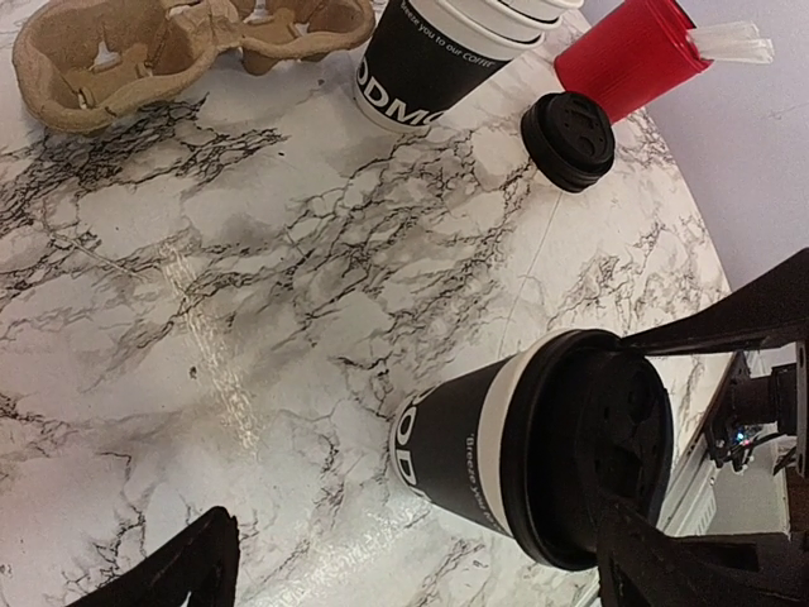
Which way could the lid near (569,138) slide in the image and risk hitting the brown cardboard carrier, left or right?

left

Suppose one were moved onto the camera's line of sight to the other, both keeping their distances. Which of the brown cardboard carrier or the lid would do the blocking?

the brown cardboard carrier

Would the lid need a longer hook than the brown cardboard carrier to pull it in to the camera?

yes

If you edit the photo so the brown cardboard carrier and the lid trade places, would the brown cardboard carrier then be on the left or right of the lid?

right

